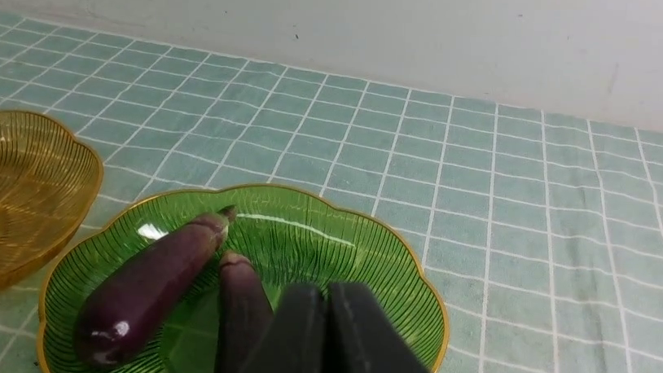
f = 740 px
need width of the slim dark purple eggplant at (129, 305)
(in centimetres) 4.1 centimetres.
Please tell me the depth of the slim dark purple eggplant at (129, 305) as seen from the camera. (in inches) 17.3 inches.
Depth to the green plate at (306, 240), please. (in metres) 0.541 metres.
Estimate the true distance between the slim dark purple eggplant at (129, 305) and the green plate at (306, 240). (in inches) 5.9 inches.
